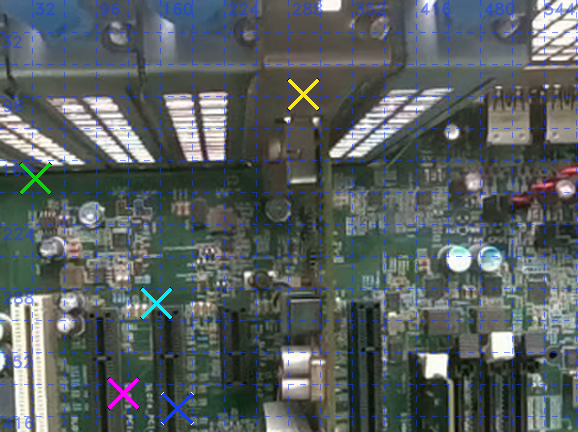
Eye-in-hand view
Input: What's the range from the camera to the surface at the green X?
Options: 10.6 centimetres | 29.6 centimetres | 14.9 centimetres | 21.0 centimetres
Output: 21.0 centimetres
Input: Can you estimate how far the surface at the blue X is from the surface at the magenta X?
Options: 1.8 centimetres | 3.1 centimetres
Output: 1.8 centimetres
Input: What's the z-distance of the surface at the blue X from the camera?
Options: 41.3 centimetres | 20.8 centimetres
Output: 20.8 centimetres
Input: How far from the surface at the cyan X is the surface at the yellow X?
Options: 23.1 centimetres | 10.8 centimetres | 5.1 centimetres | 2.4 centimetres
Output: 10.8 centimetres
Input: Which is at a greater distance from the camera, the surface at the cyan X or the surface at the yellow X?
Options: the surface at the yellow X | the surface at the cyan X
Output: the surface at the cyan X
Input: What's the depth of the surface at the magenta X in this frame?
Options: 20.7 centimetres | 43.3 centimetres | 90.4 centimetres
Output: 20.7 centimetres
